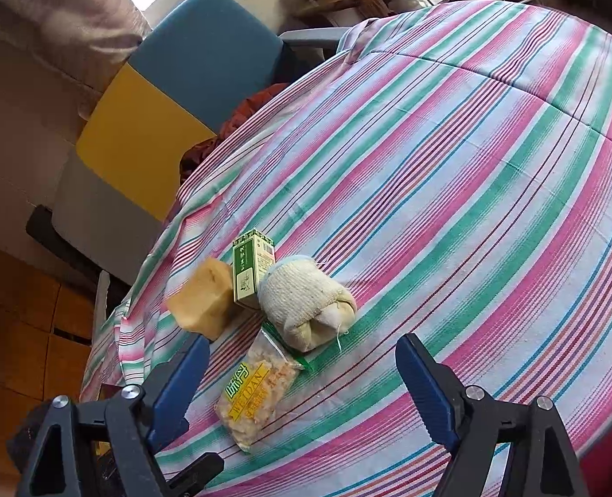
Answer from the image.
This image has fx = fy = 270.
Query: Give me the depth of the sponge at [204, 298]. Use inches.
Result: 9.8 in.
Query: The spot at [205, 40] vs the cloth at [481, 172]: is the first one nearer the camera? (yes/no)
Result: No.
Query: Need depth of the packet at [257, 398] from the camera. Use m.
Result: 0.187 m.
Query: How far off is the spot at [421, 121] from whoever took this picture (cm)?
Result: 22.8 cm.
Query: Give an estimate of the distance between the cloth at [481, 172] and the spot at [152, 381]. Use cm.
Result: 23.8 cm.
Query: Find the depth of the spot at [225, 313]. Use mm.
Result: 258 mm.
